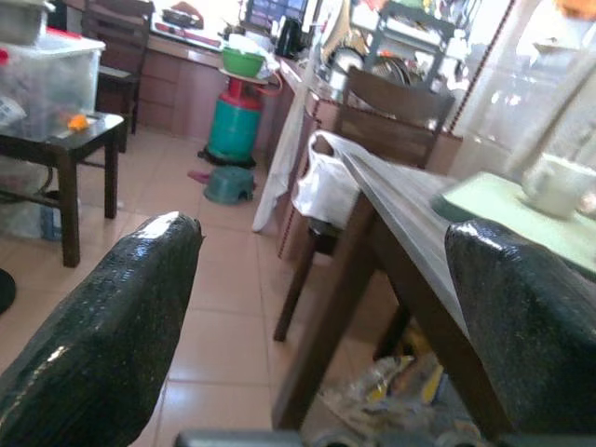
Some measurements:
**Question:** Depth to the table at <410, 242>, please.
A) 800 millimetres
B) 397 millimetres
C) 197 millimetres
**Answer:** B)

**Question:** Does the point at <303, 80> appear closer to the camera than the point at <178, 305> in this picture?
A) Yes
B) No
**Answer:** B)

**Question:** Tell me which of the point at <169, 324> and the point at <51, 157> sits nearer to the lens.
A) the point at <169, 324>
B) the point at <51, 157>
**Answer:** A)

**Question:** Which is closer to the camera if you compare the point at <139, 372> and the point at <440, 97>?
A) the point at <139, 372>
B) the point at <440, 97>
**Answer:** A)

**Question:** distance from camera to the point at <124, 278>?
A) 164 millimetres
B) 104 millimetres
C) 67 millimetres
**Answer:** C)

